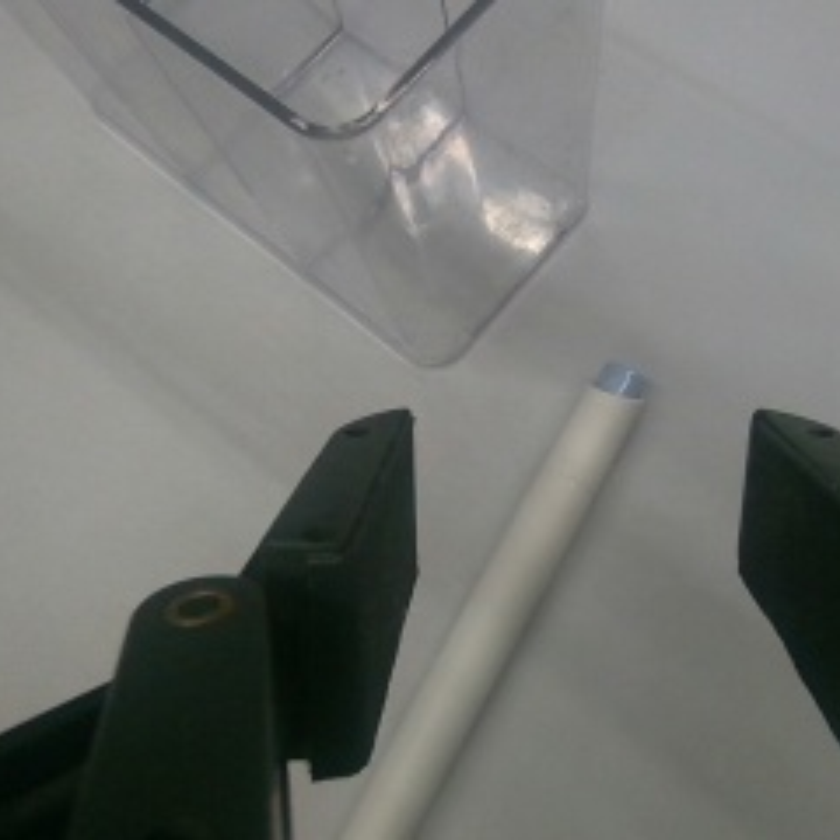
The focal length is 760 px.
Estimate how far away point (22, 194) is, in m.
0.20
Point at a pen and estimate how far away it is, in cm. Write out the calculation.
Location: (530, 568)
Edges: (471, 595), (527, 625)
Apparent size = sqrt((527 - 471)^2 + (625 - 595)^2) = 64 px
True size: about 1.3 cm
Depth = focal length * true size / apparent size = 760 * 1.3 / 64 = 15.4 cm
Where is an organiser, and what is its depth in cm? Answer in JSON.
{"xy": [355, 141], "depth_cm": 9.3}
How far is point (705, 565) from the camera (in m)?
0.16
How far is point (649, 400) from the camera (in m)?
0.17
